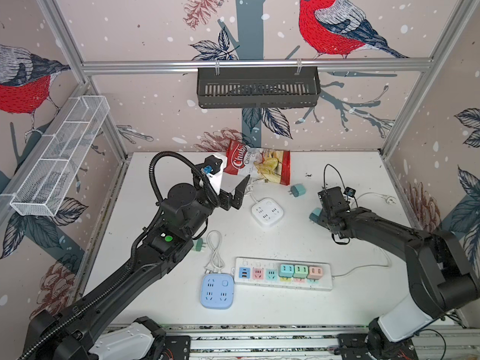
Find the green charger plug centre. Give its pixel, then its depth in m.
(300, 271), 0.819 m
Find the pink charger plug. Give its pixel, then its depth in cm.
(315, 272), 81.8 cm
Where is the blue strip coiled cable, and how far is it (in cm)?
(217, 262), 90.3 cm
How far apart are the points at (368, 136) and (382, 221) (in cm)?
71.2
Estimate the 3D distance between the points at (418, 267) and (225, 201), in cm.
39.2
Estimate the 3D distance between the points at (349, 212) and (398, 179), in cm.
63.3
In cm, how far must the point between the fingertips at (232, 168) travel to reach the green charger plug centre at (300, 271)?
38.0
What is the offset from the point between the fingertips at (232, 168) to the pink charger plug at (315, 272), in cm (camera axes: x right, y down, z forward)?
24.3, 30.7, 10.6
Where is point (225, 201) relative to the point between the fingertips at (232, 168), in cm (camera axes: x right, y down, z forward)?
-1.7, 7.9, -7.0
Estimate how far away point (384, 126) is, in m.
1.17
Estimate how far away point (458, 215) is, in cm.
84.1
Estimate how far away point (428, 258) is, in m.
0.47
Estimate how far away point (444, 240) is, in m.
0.49
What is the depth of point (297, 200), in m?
1.06
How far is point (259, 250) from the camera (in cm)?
94.2
